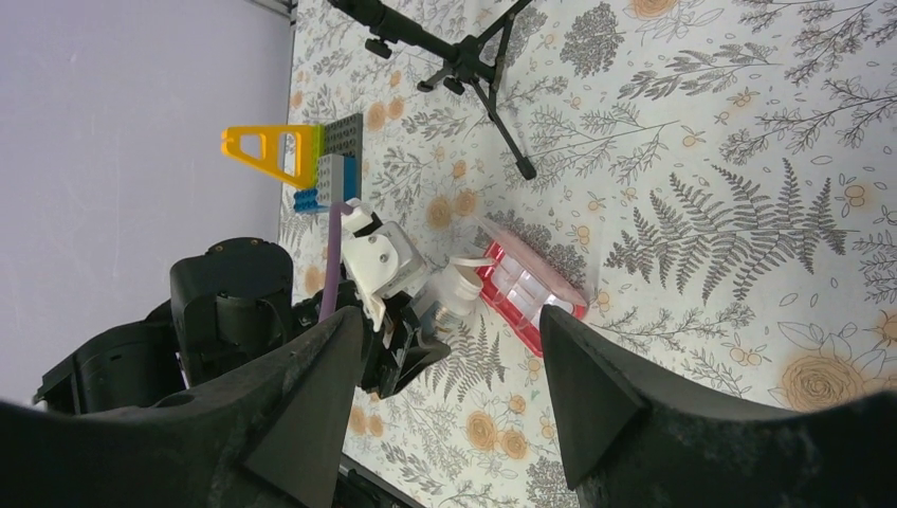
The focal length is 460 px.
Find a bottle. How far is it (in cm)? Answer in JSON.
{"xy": [443, 304], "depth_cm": 41.6}
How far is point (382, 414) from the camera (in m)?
0.578
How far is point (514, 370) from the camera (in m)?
0.446
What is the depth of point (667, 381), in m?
0.085
